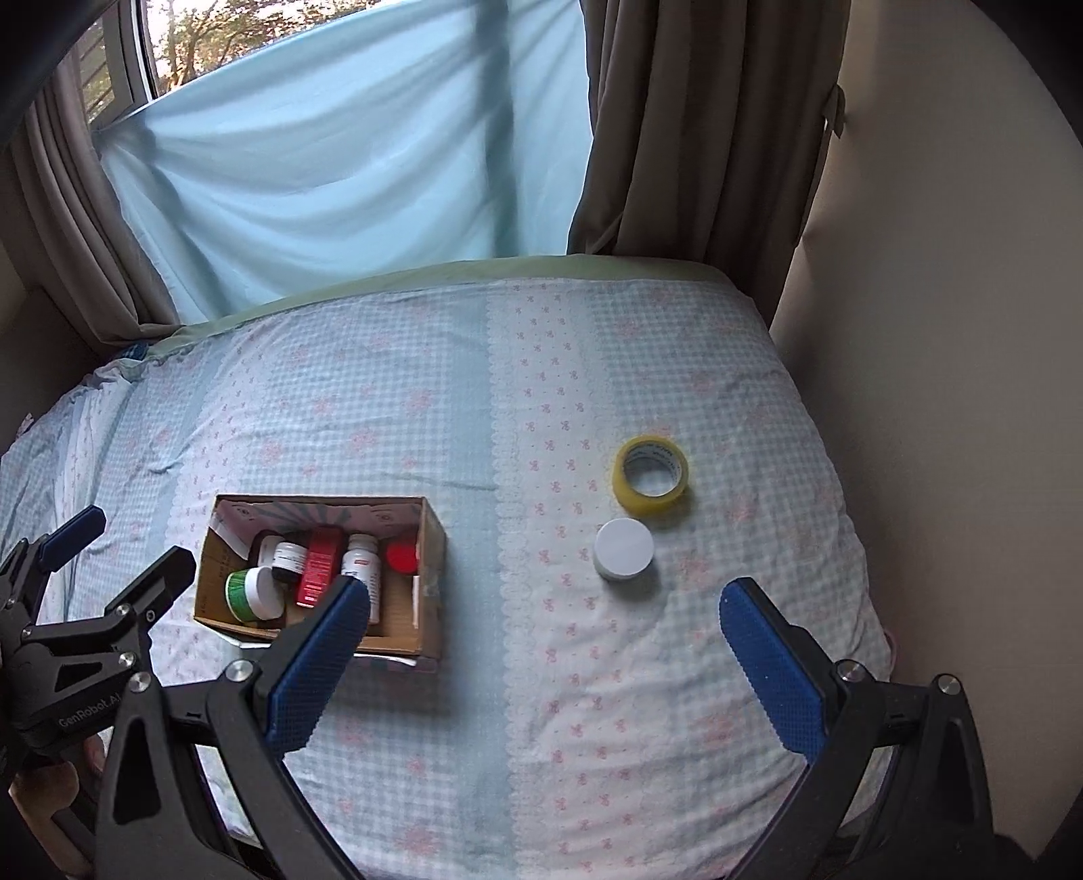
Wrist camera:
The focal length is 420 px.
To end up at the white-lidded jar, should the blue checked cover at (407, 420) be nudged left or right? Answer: Right.
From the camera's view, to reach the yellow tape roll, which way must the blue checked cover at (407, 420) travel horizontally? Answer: Right.
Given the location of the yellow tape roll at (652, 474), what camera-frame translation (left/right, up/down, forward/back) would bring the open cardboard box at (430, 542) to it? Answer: Right 26.3 centimeters, up 6.9 centimeters, forward 10.7 centimeters.
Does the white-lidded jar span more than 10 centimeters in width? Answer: No.
